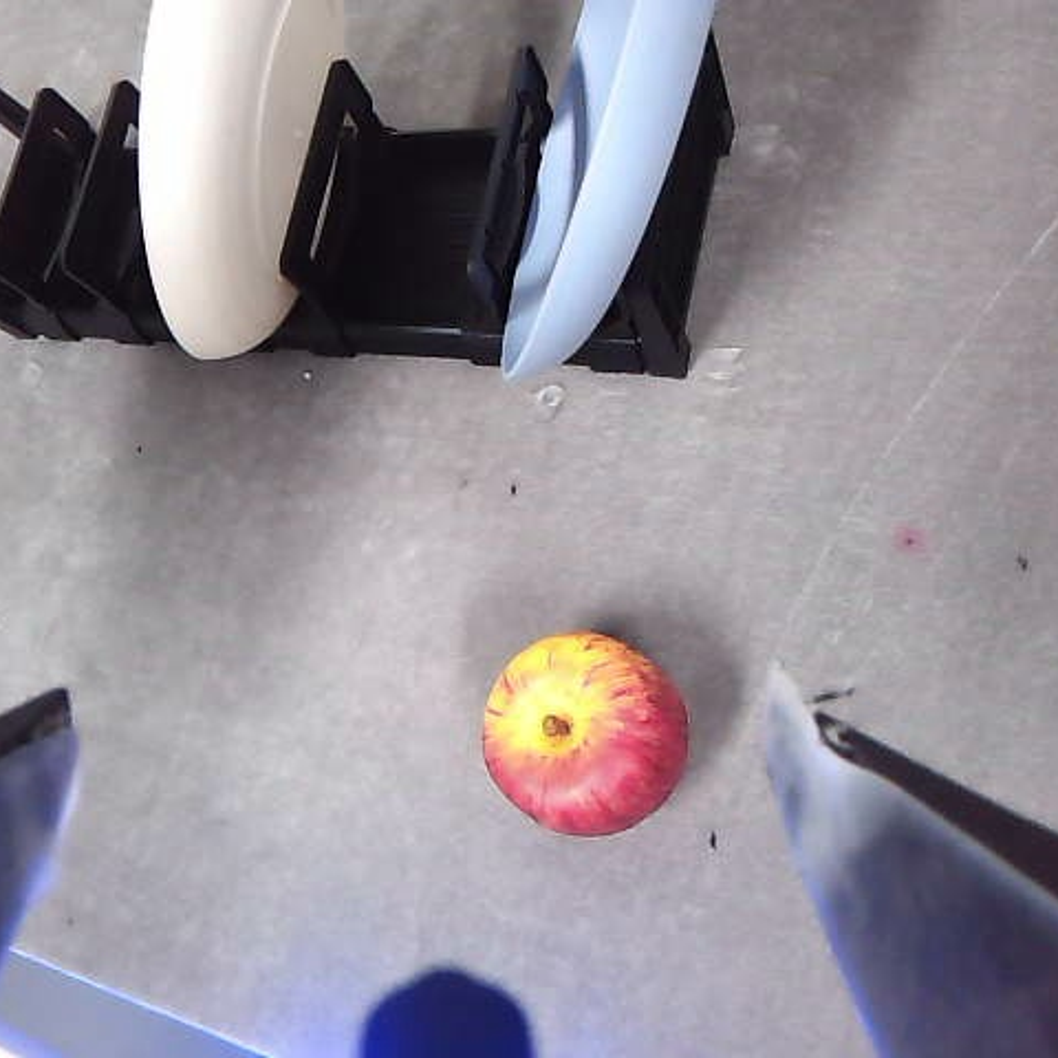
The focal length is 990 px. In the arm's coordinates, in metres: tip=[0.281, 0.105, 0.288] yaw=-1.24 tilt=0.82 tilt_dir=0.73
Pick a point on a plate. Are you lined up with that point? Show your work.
Plate: pixel (234, 67)
Where the gripper would land if lowered vertically: (704, 843)
Gap right in the picture ≈ -0.110 m
Gap up in the picture ≈ 0.240 m
Picture right, in the arm's axes = (cos(yaw), sin(yaw)) = (cos(-1.24), sin(-1.24)) = (0.325, -0.946)
Picture up, in the arm's axes = (-sin(yaw), cos(yaw)) = (0.946, 0.325)
Move = gap right × picture right + gap up × picture up = -0.110 × (0.325, -0.946) + 0.240 × (0.946, 0.325) = (0.191, 0.182) m
Target = tip + move = (0.281, 0.105) + (0.191, 0.182) = (0.472, 0.287) m
Length of the move = √(0.191² + 0.182²) = 0.264 m
Lined up (within 0.02 m)? 0.264 ≥ 0.02, so no
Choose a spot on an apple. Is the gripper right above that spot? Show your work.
Apple: pixel (583, 717)
Where the gripper would land if lowered vertically: (704, 843)
Gap right in the picture ≈ -0.029 m
Gap up in the picture ≈ 0.038 m
Picture right, in the arm's axes = (cos(yaw), sin(yaw)) = (cos(-1.24), sin(-1.24)) = (0.325, -0.946)
Picture up, in the arm's axes = (-sin(yaw), cos(yaw)) = (0.946, 0.325)
Move = gap right × picture right + gap up × picture up = -0.029 × (0.325, -0.946) + 0.038 × (0.946, 0.325) = (0.027, 0.040) m
Target = tip + move = (0.281, 0.105) + (0.027, 0.040) = (0.308, 0.145) m
Length of the move = √(0.027² + 0.040²) = 0.048 m
Lined up (within 0.02 m)? 0.048 ≥ 0.02, so no
